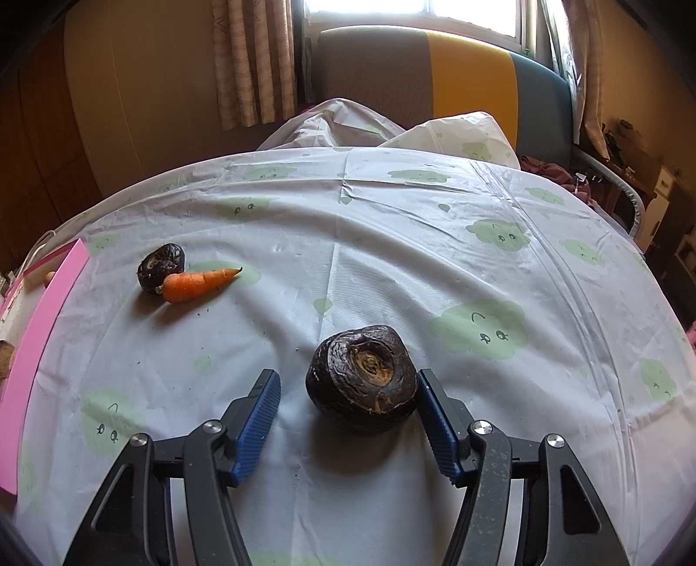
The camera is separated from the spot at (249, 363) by 0.131 m.
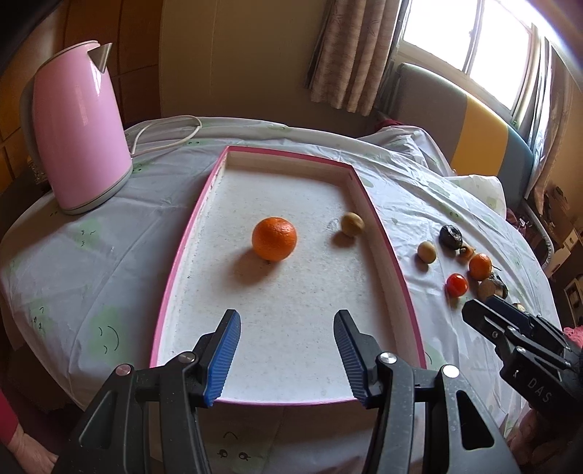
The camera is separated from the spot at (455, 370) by 0.059 m.
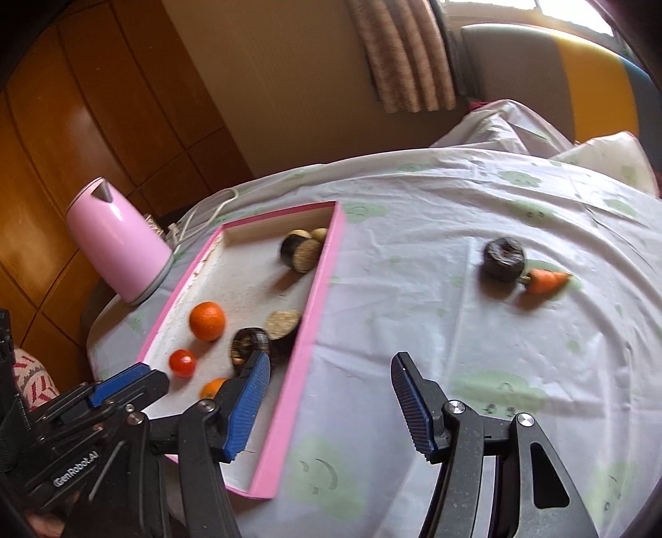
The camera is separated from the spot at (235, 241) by 0.361 m.
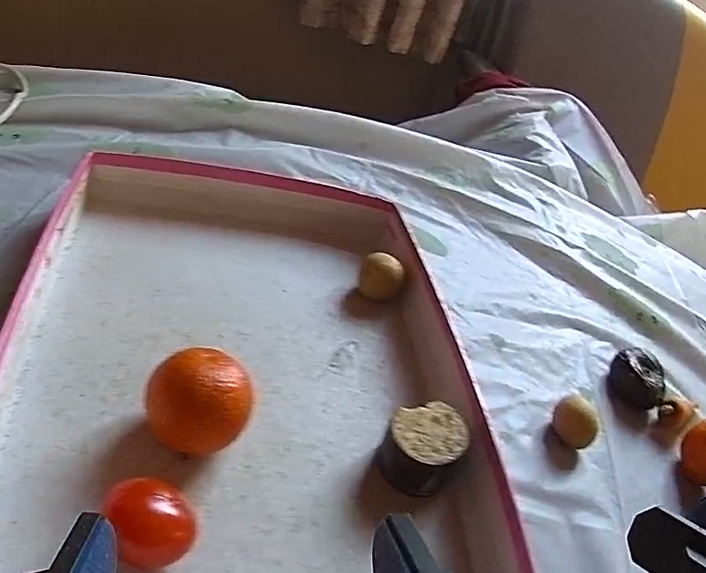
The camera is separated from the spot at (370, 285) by 0.300 m.
